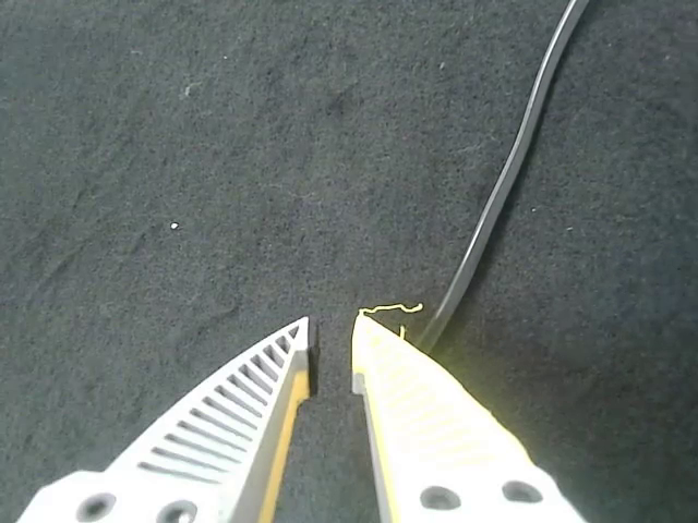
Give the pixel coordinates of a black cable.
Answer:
[501, 185]

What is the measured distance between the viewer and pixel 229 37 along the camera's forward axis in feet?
0.593

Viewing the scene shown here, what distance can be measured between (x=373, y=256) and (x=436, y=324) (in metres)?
0.028

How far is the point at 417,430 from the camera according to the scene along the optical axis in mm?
86

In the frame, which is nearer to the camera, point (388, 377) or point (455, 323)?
point (388, 377)

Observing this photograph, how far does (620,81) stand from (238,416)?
138 mm

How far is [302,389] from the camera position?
0.115m

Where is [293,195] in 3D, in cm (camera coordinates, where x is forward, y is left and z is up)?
(16.2, 1.4, 2.0)

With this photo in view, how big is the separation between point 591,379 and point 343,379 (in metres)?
0.067

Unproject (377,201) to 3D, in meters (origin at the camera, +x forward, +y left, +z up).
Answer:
(0.154, -0.013, 0.017)

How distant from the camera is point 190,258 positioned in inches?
6.57

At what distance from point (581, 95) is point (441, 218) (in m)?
0.054

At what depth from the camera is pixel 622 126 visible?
0.462 ft

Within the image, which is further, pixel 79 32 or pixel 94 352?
pixel 79 32

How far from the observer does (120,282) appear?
0.172 m

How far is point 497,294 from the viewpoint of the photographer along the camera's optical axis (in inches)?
5.52

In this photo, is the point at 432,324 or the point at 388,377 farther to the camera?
the point at 432,324

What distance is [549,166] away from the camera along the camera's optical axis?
14.4 centimetres
